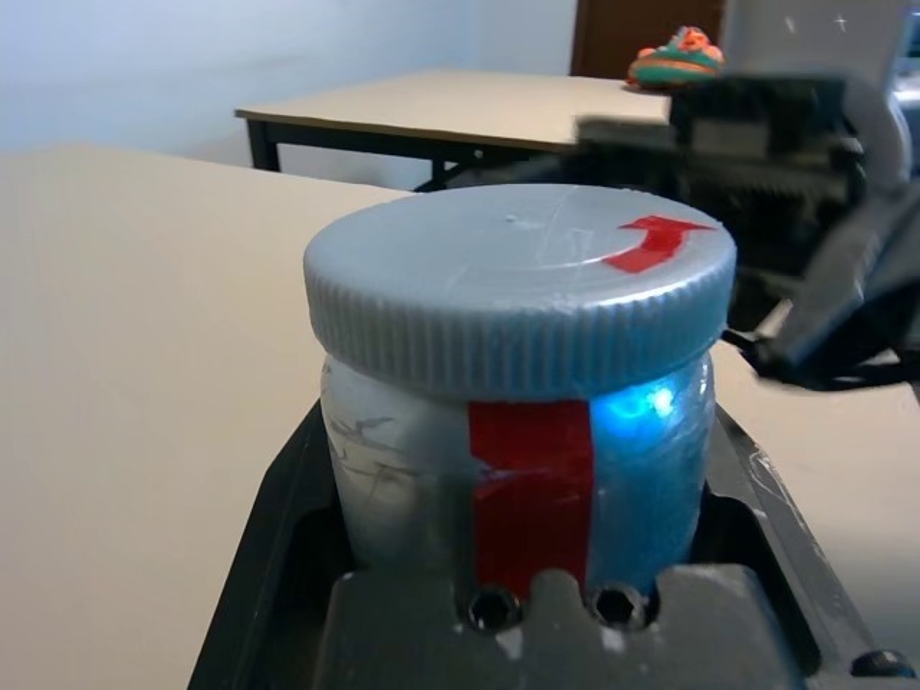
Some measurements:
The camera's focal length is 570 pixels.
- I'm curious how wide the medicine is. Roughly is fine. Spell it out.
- fifty-three millimetres
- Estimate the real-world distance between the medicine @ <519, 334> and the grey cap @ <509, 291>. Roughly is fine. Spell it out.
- five millimetres
